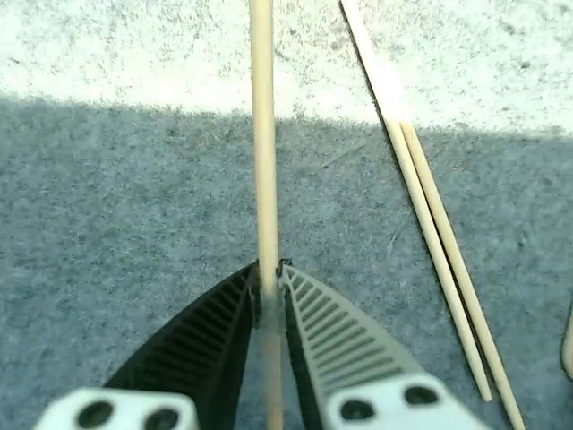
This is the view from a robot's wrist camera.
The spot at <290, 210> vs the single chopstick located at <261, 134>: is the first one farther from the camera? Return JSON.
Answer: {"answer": true}
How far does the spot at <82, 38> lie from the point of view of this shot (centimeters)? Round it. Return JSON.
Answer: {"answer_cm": 18}
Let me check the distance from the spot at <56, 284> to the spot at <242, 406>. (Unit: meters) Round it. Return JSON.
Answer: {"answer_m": 0.10}
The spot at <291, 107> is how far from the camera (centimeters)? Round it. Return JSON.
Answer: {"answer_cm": 18}
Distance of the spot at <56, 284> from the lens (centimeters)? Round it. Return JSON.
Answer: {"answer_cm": 19}
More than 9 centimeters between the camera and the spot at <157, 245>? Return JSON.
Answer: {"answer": true}
